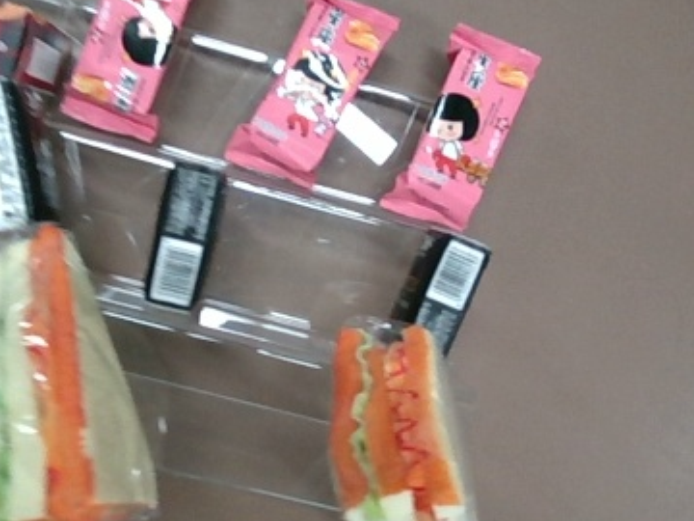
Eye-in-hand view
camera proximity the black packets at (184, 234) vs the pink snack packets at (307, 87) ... the black packets
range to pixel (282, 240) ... 20.2 in
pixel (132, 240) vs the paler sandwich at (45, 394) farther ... pixel (132, 240)
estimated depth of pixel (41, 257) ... 13.2 in
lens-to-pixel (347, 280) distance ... 20.5 in
